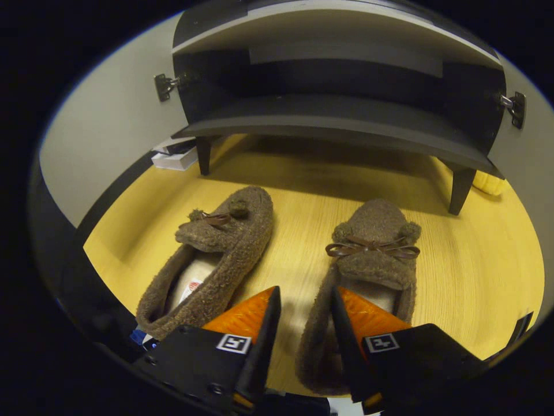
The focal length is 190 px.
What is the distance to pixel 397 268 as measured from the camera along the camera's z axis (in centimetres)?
11.0

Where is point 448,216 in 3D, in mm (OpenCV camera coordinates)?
(254, 13, 189)

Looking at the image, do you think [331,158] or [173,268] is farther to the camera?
[331,158]

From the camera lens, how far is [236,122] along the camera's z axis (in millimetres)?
222

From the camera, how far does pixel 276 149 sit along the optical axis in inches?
14.51

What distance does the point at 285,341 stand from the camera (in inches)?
5.11

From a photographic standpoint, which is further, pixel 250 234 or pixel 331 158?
pixel 331 158

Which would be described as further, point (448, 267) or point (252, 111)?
point (252, 111)

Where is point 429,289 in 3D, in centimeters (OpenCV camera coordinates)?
(16.3, 10.2, 13.2)

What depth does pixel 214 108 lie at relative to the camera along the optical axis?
0.998ft

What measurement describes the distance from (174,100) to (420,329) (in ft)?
1.276

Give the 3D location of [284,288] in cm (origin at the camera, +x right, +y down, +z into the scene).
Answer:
(0.6, 9.1, 17.1)

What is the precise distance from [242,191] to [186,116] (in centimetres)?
19.7

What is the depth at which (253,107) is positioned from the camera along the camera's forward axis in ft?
0.911

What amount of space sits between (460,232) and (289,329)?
270 millimetres

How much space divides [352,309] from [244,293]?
0.374 ft

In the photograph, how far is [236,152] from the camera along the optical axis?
386 mm

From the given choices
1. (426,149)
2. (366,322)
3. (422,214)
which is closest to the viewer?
(366,322)

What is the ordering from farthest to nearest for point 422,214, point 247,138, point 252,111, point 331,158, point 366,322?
point 247,138 → point 331,158 → point 252,111 → point 422,214 → point 366,322

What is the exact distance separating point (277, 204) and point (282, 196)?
0.020 m

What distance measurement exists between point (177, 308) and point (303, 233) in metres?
0.162

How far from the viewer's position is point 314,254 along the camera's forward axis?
19.3 cm

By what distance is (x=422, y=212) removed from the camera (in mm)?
205
